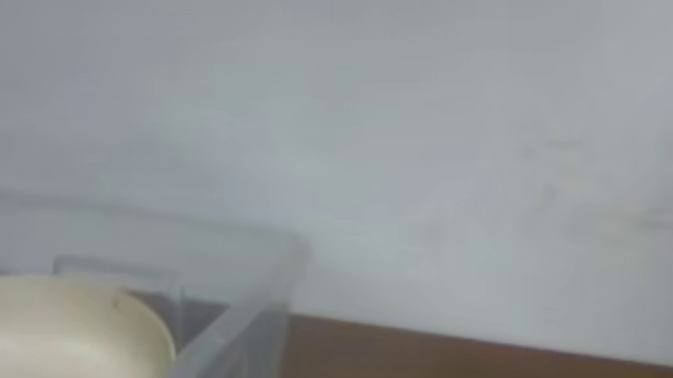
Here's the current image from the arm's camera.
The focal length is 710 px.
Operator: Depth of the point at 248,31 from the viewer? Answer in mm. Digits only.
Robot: 624
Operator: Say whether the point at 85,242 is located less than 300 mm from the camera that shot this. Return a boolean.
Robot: false
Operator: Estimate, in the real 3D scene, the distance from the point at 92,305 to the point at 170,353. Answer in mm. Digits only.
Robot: 83
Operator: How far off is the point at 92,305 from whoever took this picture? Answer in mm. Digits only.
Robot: 489
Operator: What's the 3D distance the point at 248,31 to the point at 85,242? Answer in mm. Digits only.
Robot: 220
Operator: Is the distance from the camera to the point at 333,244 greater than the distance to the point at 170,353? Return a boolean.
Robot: true
